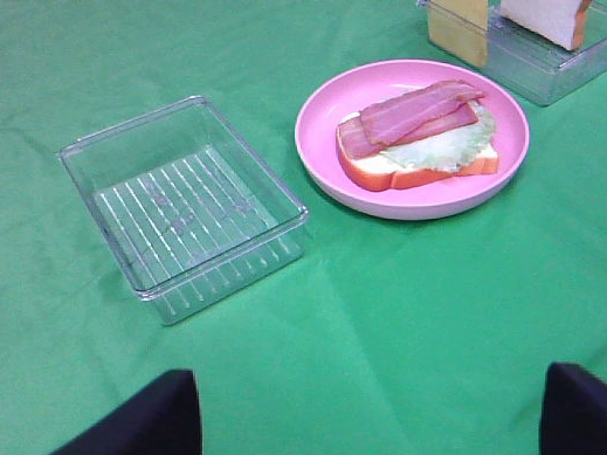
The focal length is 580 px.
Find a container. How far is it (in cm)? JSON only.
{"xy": [198, 221], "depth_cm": 49.4}
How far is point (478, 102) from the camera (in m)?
0.555
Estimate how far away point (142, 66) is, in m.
0.656
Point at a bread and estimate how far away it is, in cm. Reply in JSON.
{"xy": [559, 20], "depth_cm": 63.8}
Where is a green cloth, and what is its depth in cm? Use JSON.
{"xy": [368, 379], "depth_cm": 39.5}
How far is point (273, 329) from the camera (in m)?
0.422
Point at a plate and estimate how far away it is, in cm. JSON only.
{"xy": [372, 82], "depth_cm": 58.6}
